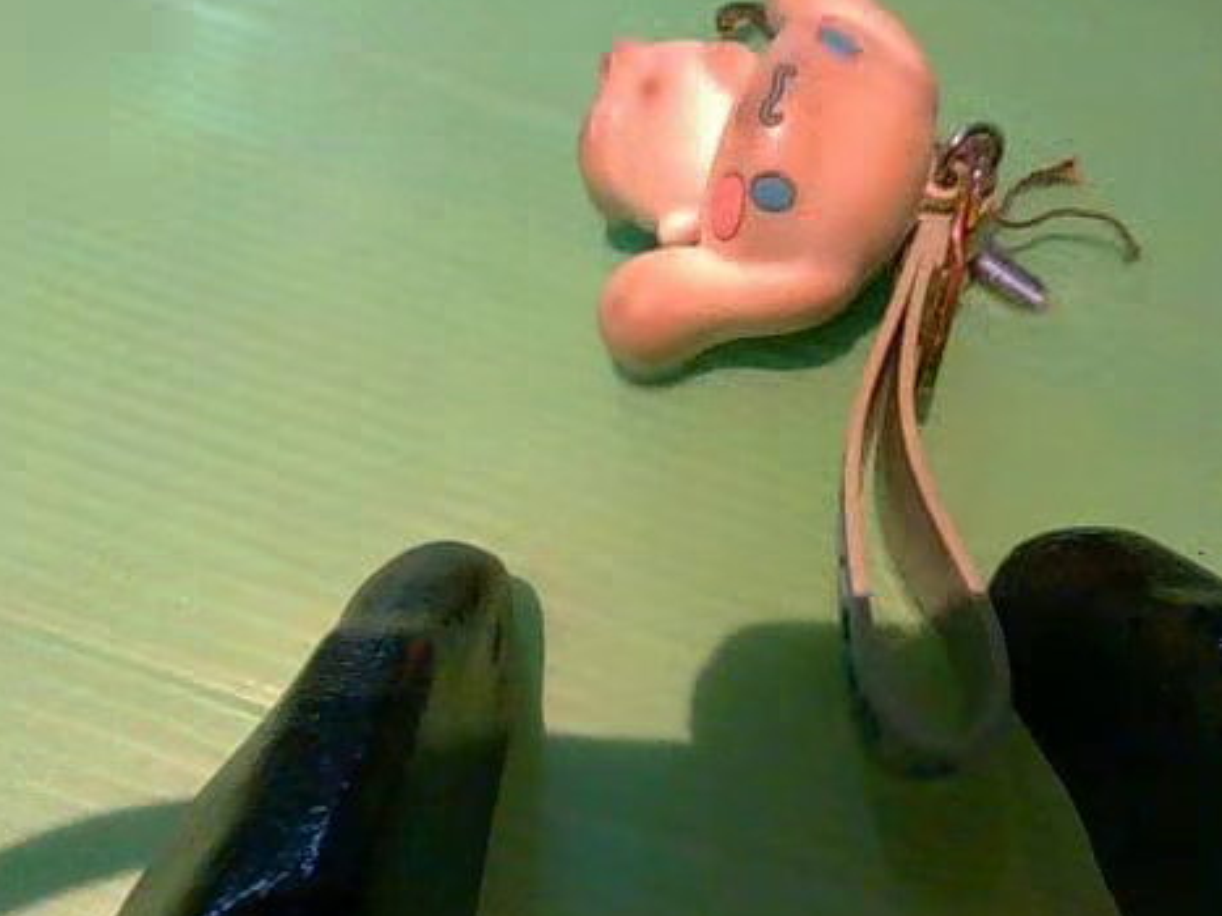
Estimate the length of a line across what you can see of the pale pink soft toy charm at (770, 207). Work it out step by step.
True span ≈ 3.8 cm
Edges: (661, 43), (839, 311)
Span in the image = √((839 − 661)² + (311 − 43)²) = 322 px
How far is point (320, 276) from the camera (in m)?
0.132
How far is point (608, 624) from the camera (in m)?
0.115
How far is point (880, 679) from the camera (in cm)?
10.8
